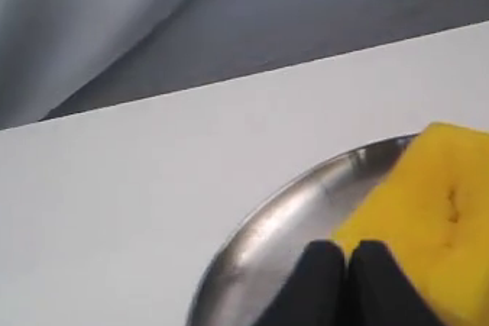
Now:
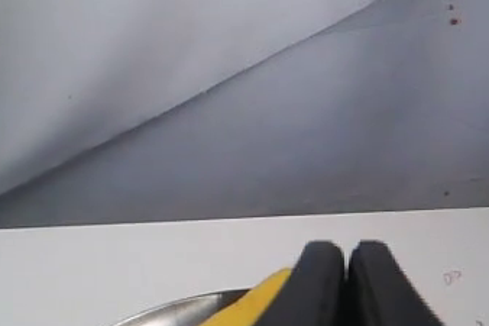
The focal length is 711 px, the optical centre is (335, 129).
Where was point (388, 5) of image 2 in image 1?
out of view
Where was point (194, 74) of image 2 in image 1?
out of view
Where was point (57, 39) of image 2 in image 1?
out of view
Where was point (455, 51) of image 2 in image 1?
out of view
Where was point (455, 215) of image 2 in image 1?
out of view
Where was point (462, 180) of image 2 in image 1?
out of view
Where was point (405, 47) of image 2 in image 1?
out of view
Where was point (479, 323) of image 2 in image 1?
out of view
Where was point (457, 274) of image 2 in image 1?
out of view
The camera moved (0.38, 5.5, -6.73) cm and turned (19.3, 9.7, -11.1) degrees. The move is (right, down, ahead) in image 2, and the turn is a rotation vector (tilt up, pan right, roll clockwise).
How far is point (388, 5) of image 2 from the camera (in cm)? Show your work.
Match in image 1: out of view, so can't triangulate
Estimated depth ≈ 88.9 cm
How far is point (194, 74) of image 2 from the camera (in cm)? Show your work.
Match in image 1: out of view, so can't triangulate
Estimated depth ≈ 93.0 cm
